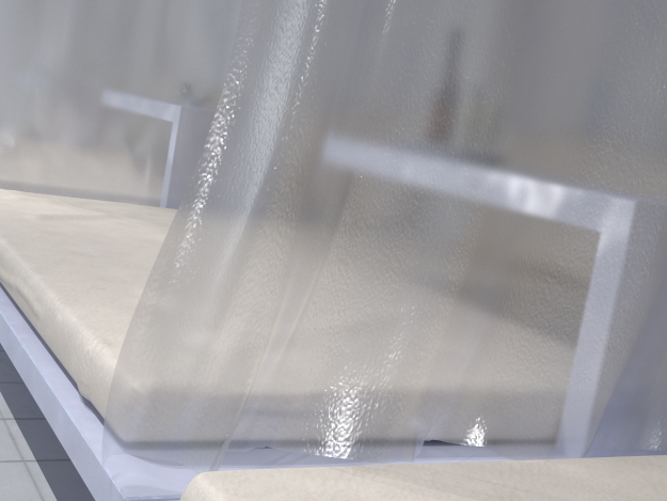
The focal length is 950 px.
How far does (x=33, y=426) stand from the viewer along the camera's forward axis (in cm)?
214

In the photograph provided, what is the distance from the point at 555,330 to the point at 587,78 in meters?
0.38

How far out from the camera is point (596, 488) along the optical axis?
3.83 feet

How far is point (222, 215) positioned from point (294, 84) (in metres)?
0.18

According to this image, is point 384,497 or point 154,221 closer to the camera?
point 384,497

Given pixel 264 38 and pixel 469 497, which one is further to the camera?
pixel 264 38

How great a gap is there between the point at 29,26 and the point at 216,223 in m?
2.21

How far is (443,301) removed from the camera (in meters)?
1.27

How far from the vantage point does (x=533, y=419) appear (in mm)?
1432

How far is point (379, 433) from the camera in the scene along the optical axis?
1.24 metres

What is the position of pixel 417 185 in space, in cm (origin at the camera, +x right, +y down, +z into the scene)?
(11, -9, 126)

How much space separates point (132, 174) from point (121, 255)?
118 centimetres

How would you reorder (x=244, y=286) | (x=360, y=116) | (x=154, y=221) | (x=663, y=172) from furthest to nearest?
(x=154, y=221) → (x=663, y=172) → (x=360, y=116) → (x=244, y=286)

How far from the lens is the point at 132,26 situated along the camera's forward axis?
323 centimetres

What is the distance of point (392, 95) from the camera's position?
4.01ft

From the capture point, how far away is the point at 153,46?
3296 mm

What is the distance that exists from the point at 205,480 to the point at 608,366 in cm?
71

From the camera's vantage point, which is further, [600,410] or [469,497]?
[600,410]

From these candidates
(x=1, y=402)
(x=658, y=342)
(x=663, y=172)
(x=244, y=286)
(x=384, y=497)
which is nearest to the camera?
(x=384, y=497)

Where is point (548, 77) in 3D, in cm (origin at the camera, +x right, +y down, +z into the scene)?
(30, -24, 132)

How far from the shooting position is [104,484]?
1.22 m

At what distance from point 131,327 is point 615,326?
2.40ft

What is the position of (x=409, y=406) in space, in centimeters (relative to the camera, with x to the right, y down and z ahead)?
(10, 21, 126)
